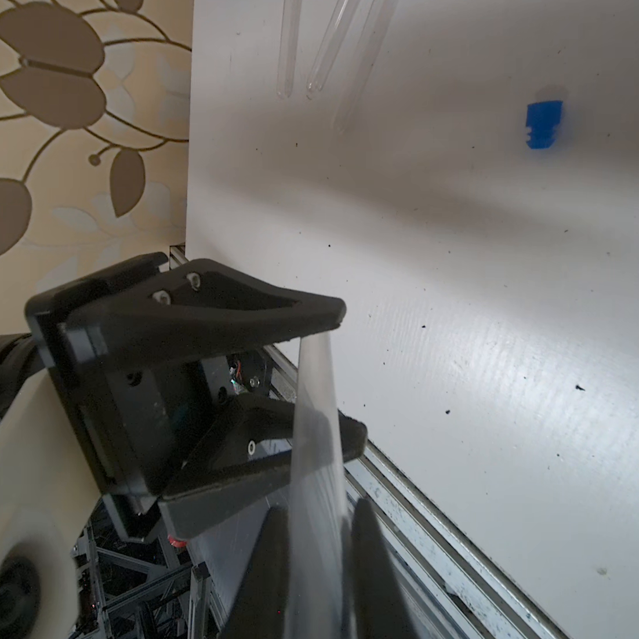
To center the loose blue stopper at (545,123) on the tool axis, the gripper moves 121 millimeters to the right and 76 millimeters up.
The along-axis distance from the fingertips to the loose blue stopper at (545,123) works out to 159 millimeters.
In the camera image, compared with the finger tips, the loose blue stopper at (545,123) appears higher.
